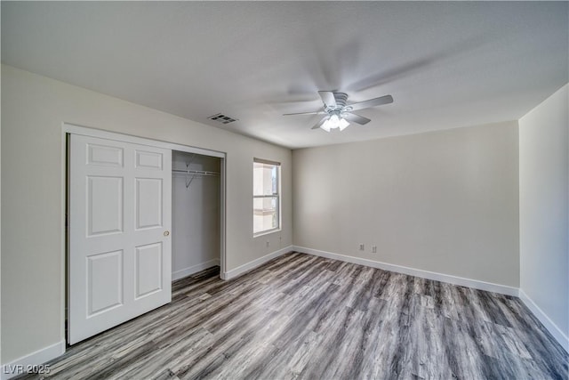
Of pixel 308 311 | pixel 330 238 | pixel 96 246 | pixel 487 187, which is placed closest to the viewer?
pixel 96 246

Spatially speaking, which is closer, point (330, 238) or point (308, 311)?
point (308, 311)

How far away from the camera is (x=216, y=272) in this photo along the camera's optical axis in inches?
153

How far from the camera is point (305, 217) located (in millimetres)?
5078

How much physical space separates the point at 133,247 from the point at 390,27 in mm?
3197

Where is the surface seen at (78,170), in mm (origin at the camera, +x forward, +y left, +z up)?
(2084, 2052, 195)

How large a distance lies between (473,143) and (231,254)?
14.2 ft

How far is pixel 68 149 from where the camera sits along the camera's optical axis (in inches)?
80.6

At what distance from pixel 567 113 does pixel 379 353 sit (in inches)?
115

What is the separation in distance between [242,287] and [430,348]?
2.43m

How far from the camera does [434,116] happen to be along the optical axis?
2.83 meters

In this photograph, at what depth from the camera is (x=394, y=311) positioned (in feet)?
8.66

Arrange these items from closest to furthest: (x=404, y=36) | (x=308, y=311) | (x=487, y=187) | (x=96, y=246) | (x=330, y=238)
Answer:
(x=404, y=36), (x=96, y=246), (x=308, y=311), (x=487, y=187), (x=330, y=238)

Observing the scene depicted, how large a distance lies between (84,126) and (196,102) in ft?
3.64

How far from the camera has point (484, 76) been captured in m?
1.85

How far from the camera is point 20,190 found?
1.74m

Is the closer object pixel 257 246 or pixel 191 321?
pixel 191 321

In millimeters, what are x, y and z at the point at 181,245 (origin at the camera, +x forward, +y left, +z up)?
(3701, 1818, -976)

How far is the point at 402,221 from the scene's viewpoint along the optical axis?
385 centimetres

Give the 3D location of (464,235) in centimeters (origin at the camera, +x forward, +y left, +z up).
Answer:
(334, -287, -72)

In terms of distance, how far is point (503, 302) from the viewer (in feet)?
9.31

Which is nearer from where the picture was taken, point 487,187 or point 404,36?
point 404,36

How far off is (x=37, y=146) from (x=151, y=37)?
4.89 ft
